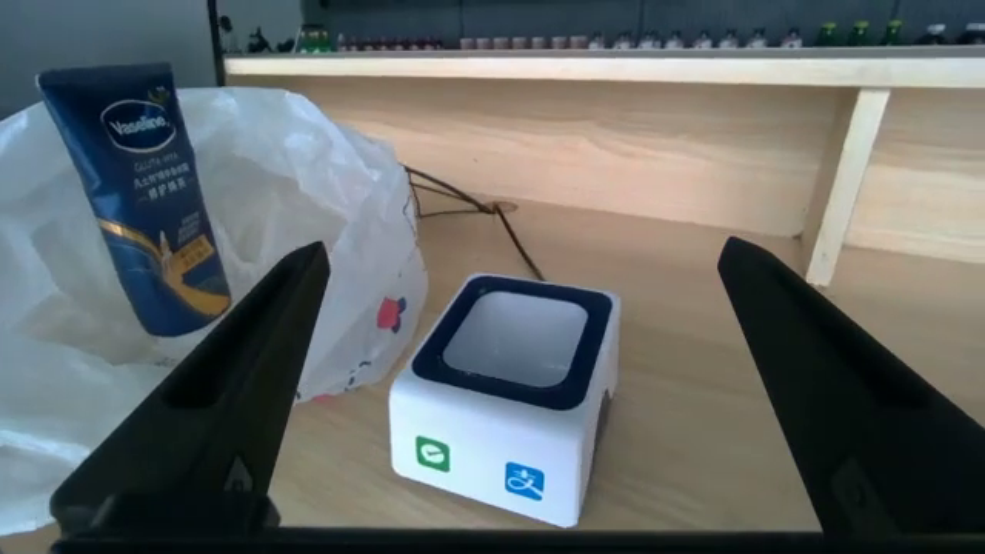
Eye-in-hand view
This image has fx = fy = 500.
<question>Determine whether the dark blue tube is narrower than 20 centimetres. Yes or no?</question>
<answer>Yes</answer>
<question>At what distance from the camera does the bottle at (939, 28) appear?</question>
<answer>50.2 centimetres</answer>
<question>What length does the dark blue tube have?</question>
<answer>17.4 centimetres</answer>
